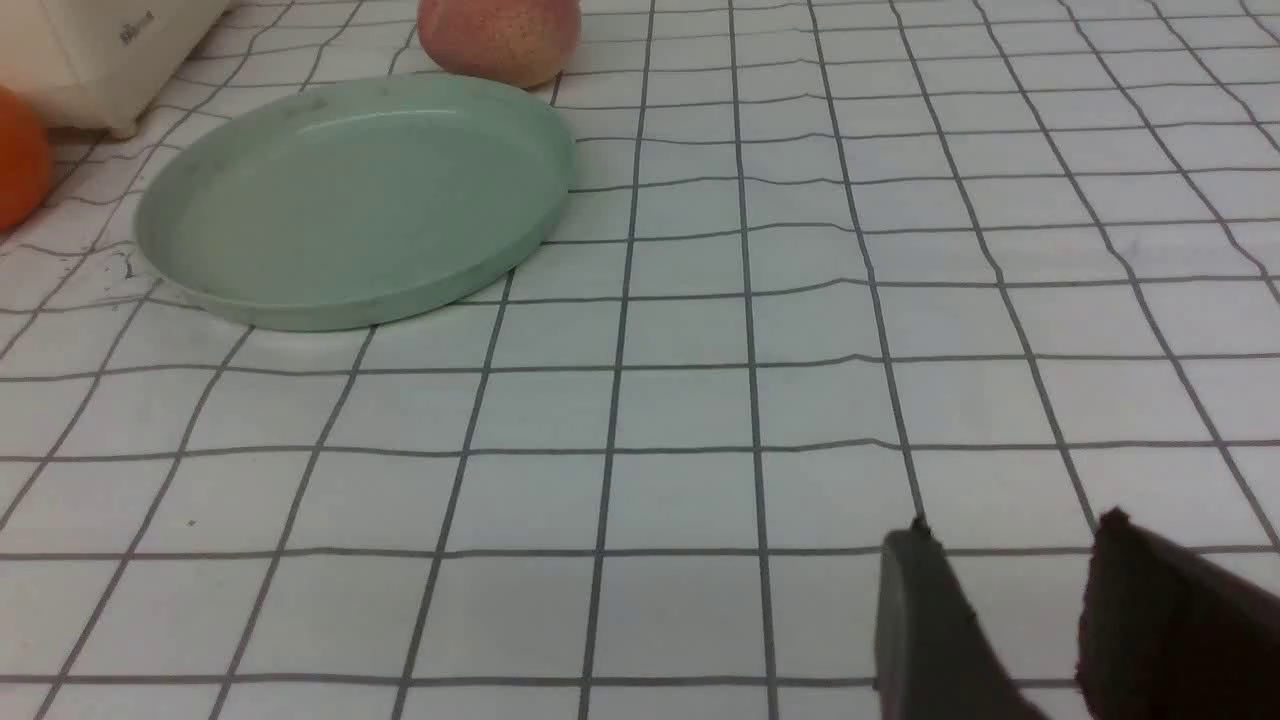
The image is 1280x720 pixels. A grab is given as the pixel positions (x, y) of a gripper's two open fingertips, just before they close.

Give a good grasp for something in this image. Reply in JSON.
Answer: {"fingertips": [[216, 362], [264, 283]]}

